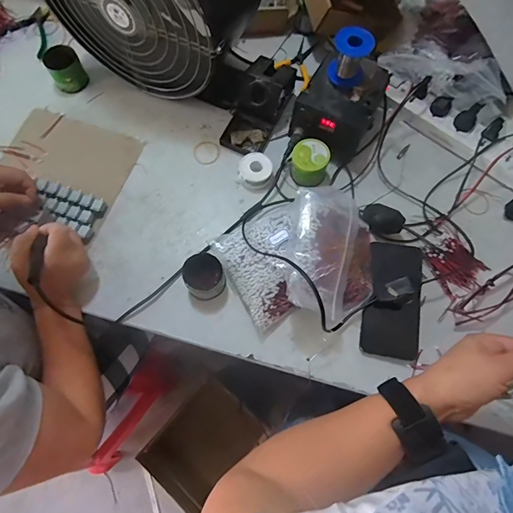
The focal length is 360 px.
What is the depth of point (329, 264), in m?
0.46
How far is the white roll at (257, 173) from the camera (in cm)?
59.2
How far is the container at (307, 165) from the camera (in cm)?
58.3
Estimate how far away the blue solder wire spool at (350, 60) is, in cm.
53.6
